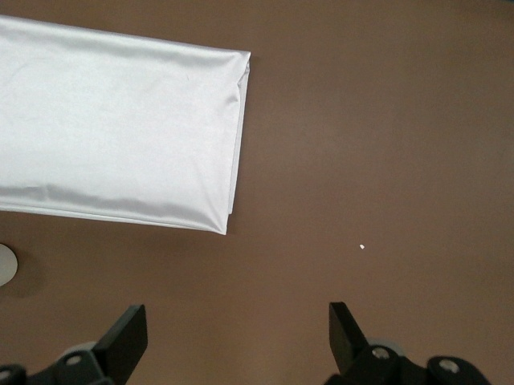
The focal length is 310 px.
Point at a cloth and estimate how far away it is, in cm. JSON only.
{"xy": [112, 128], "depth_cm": 59.1}
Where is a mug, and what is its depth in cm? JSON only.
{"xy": [5, 265], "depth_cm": 57.3}
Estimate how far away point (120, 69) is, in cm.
58.0
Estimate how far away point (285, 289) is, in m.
0.65
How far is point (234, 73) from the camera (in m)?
0.59
